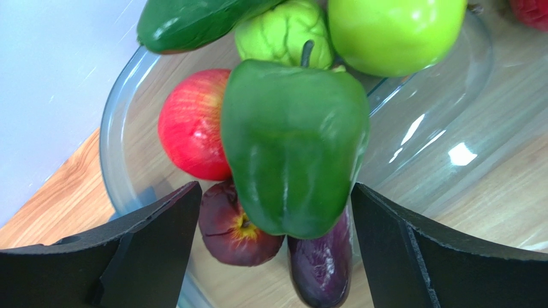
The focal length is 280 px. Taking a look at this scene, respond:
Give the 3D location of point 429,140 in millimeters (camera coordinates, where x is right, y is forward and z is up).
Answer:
(113, 207, 12)

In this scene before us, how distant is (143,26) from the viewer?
129mm

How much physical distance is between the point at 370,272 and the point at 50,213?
0.355 m

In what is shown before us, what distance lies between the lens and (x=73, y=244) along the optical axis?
0.068 metres

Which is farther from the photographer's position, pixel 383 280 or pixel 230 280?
pixel 230 280

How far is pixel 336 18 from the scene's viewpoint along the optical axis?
150mm

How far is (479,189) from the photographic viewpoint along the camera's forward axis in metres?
0.199

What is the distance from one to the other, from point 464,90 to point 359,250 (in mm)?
145

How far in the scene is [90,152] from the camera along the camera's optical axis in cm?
29.8

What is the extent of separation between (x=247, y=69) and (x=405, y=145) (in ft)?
0.466

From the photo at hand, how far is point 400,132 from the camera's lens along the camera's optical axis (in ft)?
0.691

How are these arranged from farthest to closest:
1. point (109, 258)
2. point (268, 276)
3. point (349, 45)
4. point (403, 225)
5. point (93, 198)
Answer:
point (93, 198) > point (268, 276) > point (349, 45) > point (403, 225) > point (109, 258)

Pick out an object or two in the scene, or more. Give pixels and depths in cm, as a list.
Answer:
- green pepper (293, 141): 11.2 cm

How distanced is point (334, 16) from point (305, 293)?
17.7 cm

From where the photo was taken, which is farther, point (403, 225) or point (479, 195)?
point (479, 195)

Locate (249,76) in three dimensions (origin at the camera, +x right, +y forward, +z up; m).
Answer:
(-0.013, 0.124, 0.036)

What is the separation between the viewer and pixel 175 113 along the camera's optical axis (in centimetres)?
17.6

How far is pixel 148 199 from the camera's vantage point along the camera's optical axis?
26.1 cm
